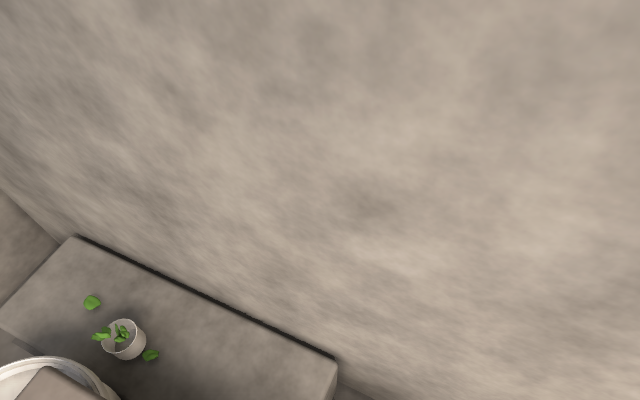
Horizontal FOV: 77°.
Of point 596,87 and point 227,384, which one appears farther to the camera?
point 227,384

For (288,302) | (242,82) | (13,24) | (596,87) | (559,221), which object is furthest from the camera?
(288,302)

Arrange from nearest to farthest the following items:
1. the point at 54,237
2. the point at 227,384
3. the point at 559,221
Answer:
1. the point at 559,221
2. the point at 227,384
3. the point at 54,237

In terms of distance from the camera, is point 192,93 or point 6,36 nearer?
point 192,93

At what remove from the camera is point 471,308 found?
0.82m

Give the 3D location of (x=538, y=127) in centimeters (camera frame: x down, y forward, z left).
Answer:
(-8.1, 45.1, -24.5)

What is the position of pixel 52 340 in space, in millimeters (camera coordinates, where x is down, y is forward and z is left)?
(544, 1557, 1036)

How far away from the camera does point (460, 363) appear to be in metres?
1.06

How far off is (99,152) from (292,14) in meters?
0.79

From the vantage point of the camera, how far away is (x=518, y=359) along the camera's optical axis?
0.90m

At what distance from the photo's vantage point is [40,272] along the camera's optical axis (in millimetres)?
1731

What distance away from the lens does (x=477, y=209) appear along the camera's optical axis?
593mm

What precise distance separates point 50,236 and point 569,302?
2472 mm

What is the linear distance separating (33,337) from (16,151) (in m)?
0.74

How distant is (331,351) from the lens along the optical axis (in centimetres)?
151.4

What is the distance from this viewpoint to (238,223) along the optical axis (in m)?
1.00

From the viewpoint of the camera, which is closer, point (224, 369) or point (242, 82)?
point (242, 82)

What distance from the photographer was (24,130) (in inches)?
46.04

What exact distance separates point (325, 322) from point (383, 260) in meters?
0.55

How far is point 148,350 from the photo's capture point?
4.943 ft

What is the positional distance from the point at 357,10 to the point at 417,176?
0.25 meters

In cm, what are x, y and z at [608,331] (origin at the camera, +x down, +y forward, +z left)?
(22.1, 67.6, -48.5)

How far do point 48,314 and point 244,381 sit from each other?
859 millimetres
